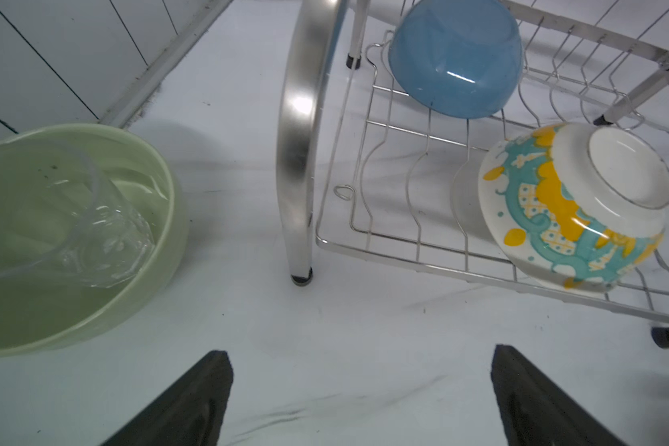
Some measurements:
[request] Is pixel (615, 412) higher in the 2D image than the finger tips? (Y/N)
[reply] N
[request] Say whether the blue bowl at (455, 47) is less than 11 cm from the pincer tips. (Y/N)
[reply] N
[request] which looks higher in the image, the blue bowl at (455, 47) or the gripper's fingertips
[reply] the blue bowl at (455, 47)
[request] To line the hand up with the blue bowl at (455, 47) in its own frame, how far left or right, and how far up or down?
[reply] right by 7.7 cm, up by 9.6 cm
